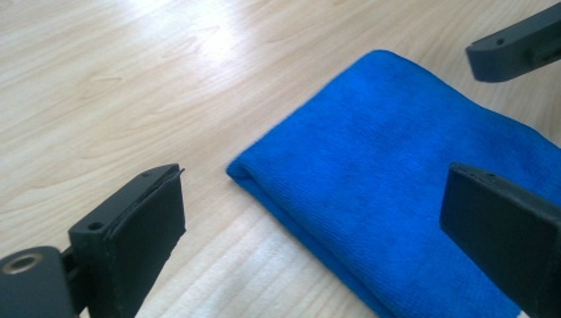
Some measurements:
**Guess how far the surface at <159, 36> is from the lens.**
about 0.255 m

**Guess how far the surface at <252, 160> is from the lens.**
about 0.158 m

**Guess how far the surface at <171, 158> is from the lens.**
about 0.186 m

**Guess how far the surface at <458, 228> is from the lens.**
about 0.082 m

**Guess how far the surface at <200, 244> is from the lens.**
about 0.157 m

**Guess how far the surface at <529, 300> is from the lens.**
about 0.063 m

